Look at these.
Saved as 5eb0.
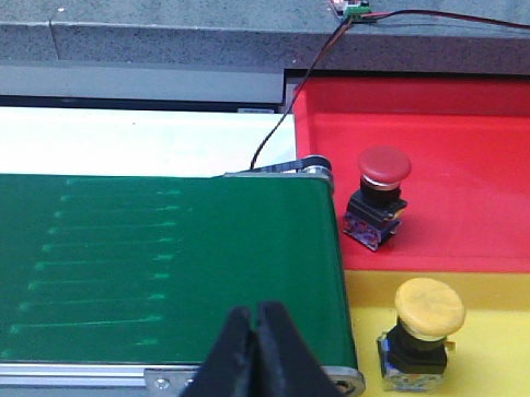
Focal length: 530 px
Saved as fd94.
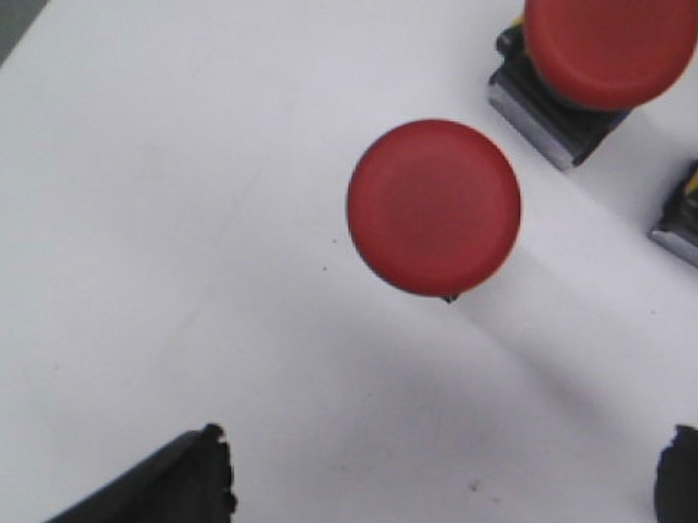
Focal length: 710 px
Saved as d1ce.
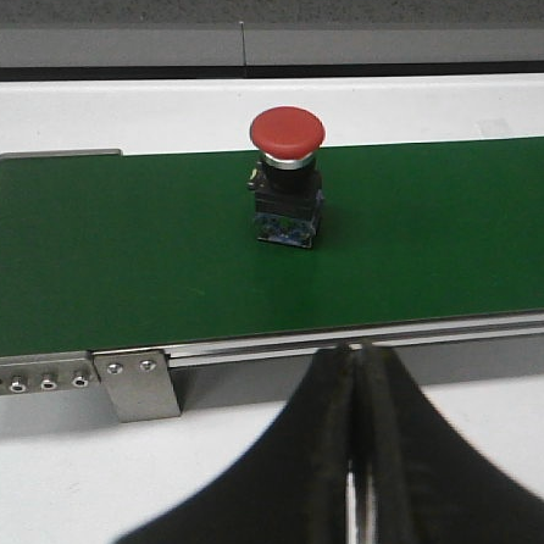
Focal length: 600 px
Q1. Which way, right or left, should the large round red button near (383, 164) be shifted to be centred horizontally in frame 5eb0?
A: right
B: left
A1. B

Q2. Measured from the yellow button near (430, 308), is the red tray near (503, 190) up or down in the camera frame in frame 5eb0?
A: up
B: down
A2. A

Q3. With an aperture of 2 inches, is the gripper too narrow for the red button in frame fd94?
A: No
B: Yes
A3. A

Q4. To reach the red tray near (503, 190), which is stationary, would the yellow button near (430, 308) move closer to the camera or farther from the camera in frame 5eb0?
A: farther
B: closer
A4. A

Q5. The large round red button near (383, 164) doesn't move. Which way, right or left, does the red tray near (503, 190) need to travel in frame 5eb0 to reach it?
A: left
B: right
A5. A

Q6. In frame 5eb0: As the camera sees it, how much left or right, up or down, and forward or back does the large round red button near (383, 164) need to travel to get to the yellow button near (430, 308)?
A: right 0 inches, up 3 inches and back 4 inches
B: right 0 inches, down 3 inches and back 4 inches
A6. B

